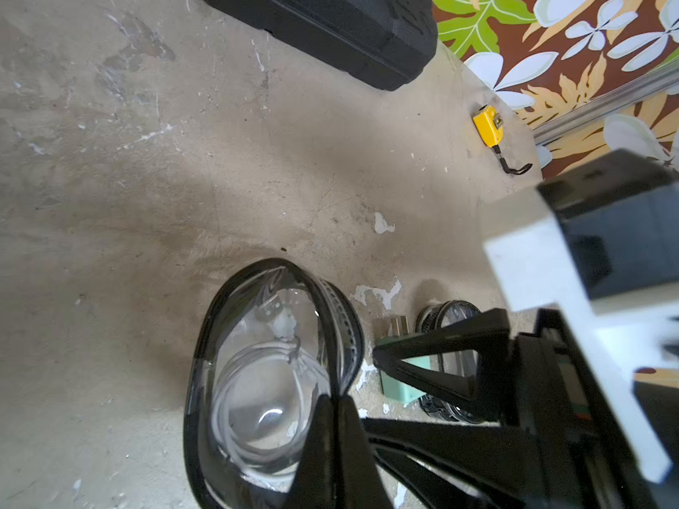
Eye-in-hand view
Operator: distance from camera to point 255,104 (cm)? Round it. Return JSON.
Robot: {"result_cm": 22}
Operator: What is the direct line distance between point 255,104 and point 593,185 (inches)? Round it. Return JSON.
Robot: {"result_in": 9}
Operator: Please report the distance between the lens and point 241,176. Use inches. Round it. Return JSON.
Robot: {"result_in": 8}
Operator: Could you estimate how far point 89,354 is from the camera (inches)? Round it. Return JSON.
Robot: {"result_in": 5}
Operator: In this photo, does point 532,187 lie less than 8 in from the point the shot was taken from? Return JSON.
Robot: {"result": true}
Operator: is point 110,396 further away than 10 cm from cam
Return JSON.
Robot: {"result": true}
